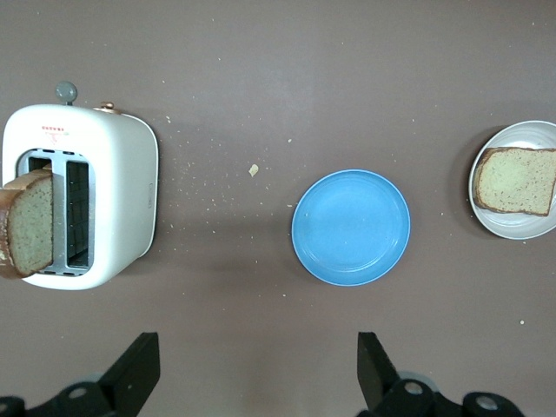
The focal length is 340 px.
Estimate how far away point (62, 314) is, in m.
0.583
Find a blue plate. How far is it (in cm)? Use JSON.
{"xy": [350, 225], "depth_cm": 57.4}
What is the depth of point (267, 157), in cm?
55.1
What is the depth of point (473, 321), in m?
0.624
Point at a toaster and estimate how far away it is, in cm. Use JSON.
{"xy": [101, 149], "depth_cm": 38.3}
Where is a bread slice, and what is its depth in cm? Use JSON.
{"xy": [514, 180], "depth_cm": 55.6}
